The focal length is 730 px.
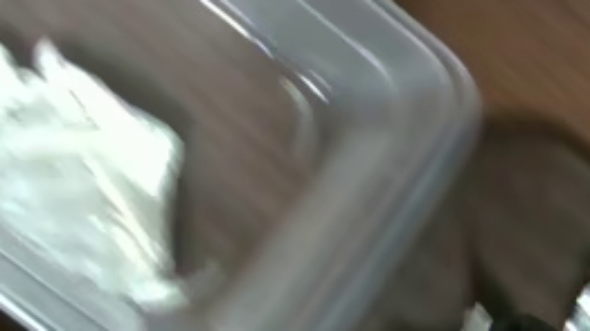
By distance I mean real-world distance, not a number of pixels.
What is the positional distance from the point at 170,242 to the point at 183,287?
0.019 metres

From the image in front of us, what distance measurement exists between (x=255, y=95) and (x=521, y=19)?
12.5cm

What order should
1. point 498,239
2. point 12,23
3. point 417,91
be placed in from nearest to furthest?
point 417,91 < point 12,23 < point 498,239

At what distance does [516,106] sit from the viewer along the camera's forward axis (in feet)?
1.084

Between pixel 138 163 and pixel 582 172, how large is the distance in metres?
0.189

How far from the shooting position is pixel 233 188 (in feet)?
0.986

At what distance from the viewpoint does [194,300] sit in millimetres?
297

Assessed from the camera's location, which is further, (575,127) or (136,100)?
(575,127)

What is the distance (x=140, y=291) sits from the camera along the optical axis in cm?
29.0

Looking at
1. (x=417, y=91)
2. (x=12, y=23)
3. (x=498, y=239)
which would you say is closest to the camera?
(x=417, y=91)

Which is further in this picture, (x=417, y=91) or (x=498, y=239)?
(x=498, y=239)

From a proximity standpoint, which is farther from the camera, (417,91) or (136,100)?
(136,100)

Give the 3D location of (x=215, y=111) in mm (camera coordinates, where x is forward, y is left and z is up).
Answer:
(299, 33, 22)

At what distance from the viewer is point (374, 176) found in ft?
0.770

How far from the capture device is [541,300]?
1.078ft

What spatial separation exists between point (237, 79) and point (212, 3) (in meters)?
0.034

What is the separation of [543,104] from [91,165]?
0.197m

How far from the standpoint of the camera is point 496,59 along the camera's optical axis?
32.9cm

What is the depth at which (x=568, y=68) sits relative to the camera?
33.7 cm

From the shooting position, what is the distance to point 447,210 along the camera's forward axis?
1.048ft

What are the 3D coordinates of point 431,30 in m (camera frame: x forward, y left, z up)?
(0.324, -0.058, 0.059)

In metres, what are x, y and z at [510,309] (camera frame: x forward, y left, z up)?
(0.326, -0.089, -0.060)
